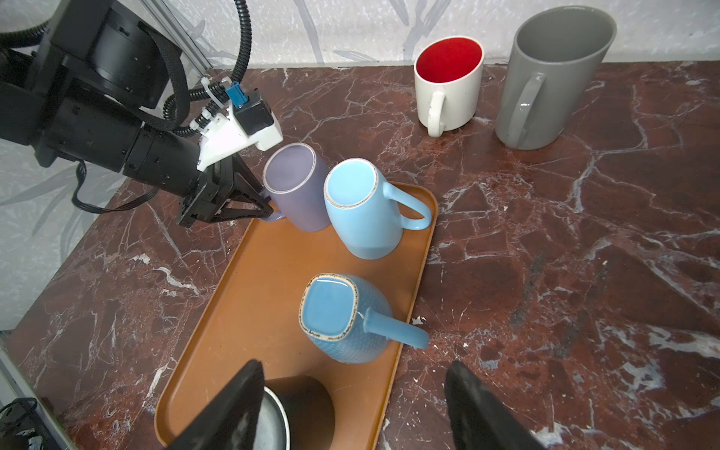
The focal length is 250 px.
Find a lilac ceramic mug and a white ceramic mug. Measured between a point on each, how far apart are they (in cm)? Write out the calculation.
Lilac ceramic mug: pixel (296, 171), depth ≈ 32.9 cm
White ceramic mug: pixel (448, 64), depth ≈ 35.8 cm
Offset across the image ≈ 25.6 cm
Depth offset = 35.8 - 32.9 = 2.9 cm
Straight-line distance = sqrt(offset across the image^2 + depth offset^2) = sqrt(25.6^2 + 2.9^2) = 25.8 cm
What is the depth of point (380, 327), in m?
0.209
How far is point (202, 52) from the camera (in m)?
0.699
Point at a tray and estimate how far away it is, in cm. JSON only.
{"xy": [248, 325], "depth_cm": 33.9}
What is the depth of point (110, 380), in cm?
37.3
